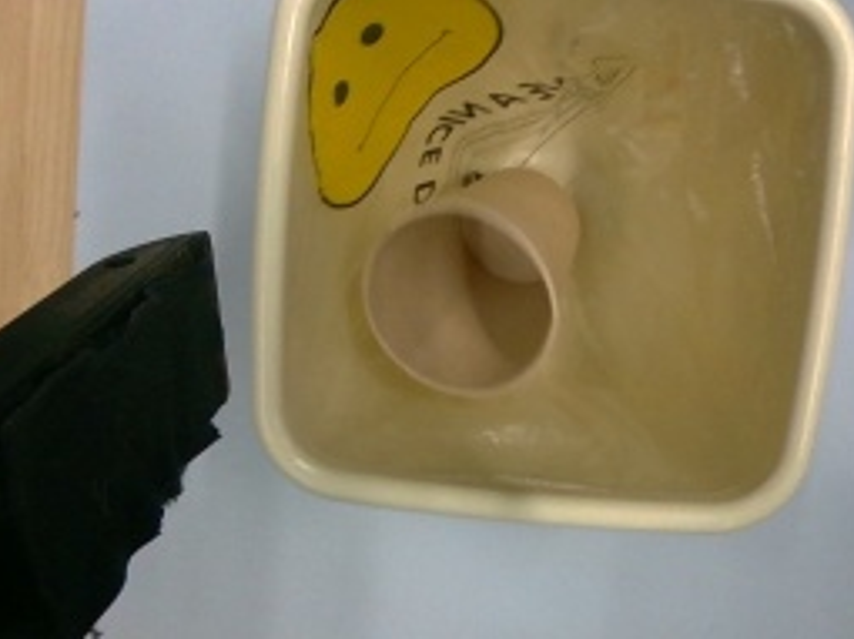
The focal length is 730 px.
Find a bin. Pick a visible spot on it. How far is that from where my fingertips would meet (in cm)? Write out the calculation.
Where the fingertips would meet: pixel (578, 279), depth ≈ 11.2 cm
Bin: pixel (560, 503), depth ≈ 20.0 cm
Ahead = object depth - fingertip depth = 20.0 - 11.2 = 8.8 cm
Right of the fingertips ≈ 0.4 cm
Down from the fingertips ≈ 6.7 cm
Straight-line distance = sqrt(ahead^2 + right^2 + down^2) = sqrt(8.8^2 + 0.4^2 + 6.7^2) = 11.1 cm
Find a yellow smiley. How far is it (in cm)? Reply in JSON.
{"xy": [390, 71], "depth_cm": 23.8}
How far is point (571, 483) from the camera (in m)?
0.210
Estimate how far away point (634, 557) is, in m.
0.351
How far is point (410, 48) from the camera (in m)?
0.233
